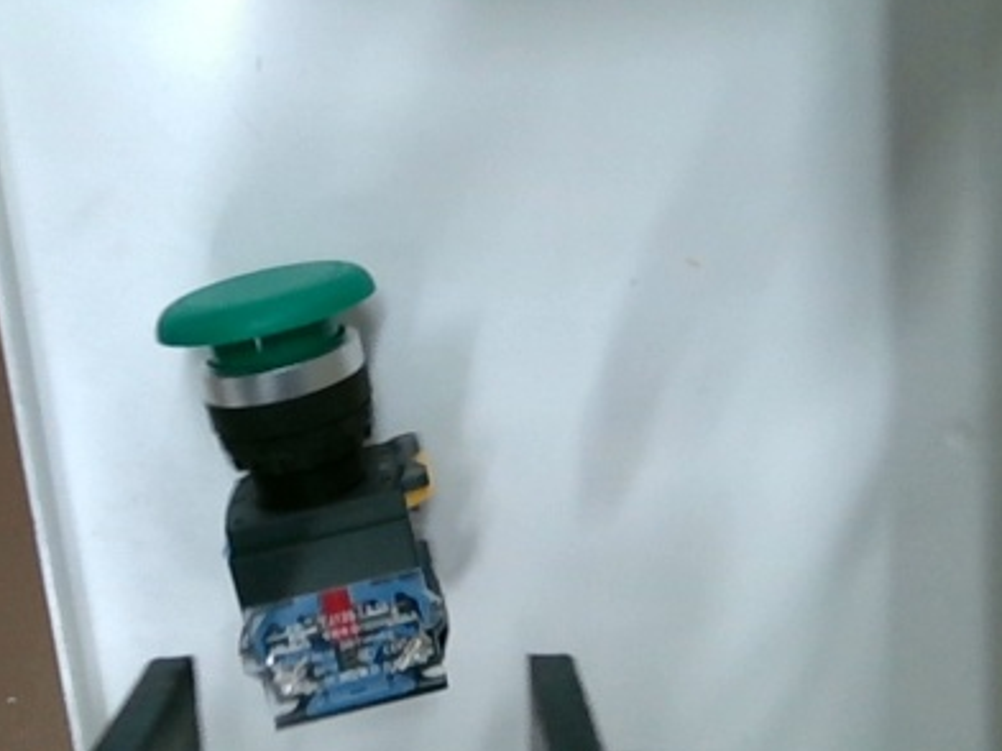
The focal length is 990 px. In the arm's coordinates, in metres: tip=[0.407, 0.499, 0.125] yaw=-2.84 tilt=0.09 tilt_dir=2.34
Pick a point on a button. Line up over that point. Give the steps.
Button: at (300, 478)
Spot straight below the gripper: (363, 549)
Gap right in the picture ~ -0.015 m
Gap up in the picture ~ 0.014 m
Picture right, in the arm's axes = (cos(yaw), sin(yaw)) = (cos(-2.84), sin(-2.84)) = (-0.955, -0.297)
Picture up, in the arm's axes = (-sin(yaw), cos(yaw)) = (0.297, -0.955)
Move = gap right * picture right + gap up * picture up = -0.015 * (-0.955, -0.297) + 0.014 * (0.297, -0.955) = (0.018, -0.009) m
New position = tip + move = (0.407, 0.499) + (0.018, -0.009) = (0.425, 0.490) m
Length of the move = sqrt(0.018**2 + (-0.009)**2) = 0.02012 m
Lined up already (within 0.02 m)? 0.02012 >= 0.02, so no
